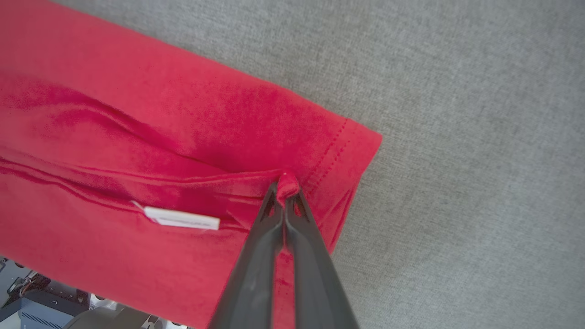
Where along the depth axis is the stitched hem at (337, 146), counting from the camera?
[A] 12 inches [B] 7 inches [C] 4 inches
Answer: [C]
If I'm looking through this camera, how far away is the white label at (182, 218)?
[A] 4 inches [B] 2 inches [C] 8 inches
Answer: [A]
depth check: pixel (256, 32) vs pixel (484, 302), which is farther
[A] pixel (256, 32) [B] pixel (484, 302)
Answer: [B]
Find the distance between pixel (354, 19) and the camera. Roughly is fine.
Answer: 4 inches.
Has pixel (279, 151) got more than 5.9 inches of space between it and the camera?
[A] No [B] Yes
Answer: [A]
